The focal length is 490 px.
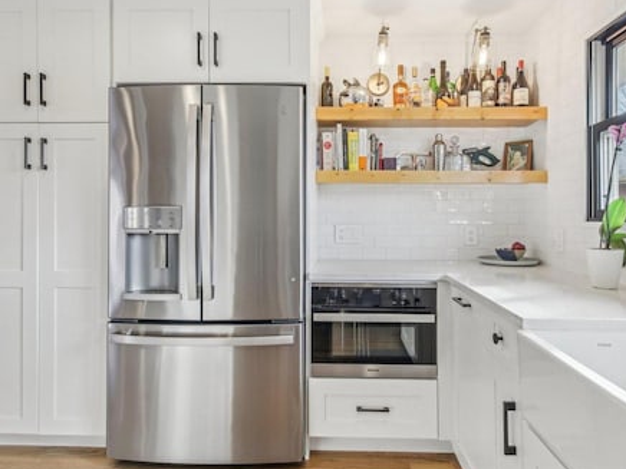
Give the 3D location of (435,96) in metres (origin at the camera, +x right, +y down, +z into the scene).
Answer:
(0.75, -0.84, 2.95)

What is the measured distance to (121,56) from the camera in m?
2.49

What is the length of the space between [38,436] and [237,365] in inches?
47.1

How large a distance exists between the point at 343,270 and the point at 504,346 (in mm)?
1086

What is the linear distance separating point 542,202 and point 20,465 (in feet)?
10.2

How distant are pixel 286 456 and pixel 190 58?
1.97 m

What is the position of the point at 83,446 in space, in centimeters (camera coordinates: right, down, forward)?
(-117, 109, 260)

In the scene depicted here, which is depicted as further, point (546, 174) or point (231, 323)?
point (546, 174)

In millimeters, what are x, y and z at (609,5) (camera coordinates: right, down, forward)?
(1355, -1048, 2161)

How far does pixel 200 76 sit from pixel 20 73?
0.90 metres

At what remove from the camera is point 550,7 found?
8.91 feet

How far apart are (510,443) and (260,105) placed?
67.8 inches

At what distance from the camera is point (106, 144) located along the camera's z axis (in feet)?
8.19

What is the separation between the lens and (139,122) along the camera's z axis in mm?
2333

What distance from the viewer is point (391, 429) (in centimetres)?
240

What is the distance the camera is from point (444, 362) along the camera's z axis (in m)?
2.36

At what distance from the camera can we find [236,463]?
7.62ft

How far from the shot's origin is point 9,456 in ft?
8.29

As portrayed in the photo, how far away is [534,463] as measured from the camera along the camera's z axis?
4.03 ft

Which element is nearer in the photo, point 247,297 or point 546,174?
point 247,297
